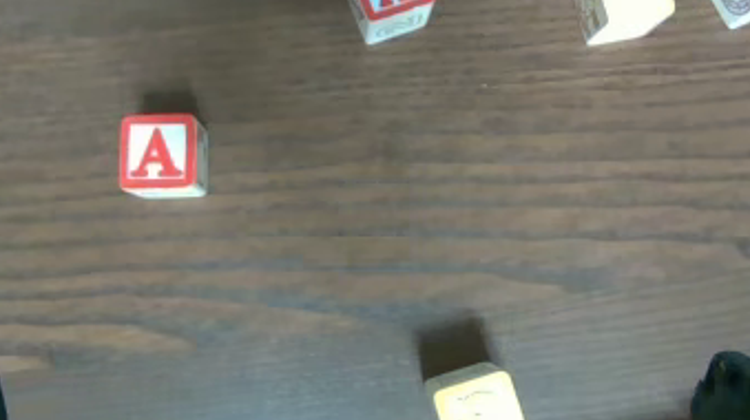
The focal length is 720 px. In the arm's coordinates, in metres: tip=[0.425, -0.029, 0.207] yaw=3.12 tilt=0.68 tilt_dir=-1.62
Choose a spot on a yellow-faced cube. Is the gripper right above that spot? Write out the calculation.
Yellow-faced cube: at (474, 392)
Spot straight below the gripper: (325, 332)
Gap right in the image ≈ 0.057 m
Gap up in the image ≈ -0.020 m
Image right, in the arm's axes = (cos(yaw), sin(yaw)) = (cos(3.12), sin(3.12)) = (-1.000, 0.022)
Image up, in the arm's axes = (-sin(yaw), cos(yaw)) = (-0.022, -1.000)
Move = gap right · image right + gap up · image up = 0.057 · (-1.000, 0.022) + (-0.020) · (-0.022, -1.000) = (-0.057, 0.021) m
Goal = tip + move = (0.425, -0.029) + (-0.057, 0.021) = (0.368, -0.008) m
Length of the move = √((-0.057)² + 0.021²) = 0.061 m
Lined up (within 0.02 m)? 0.061 ≥ 0.02, so no
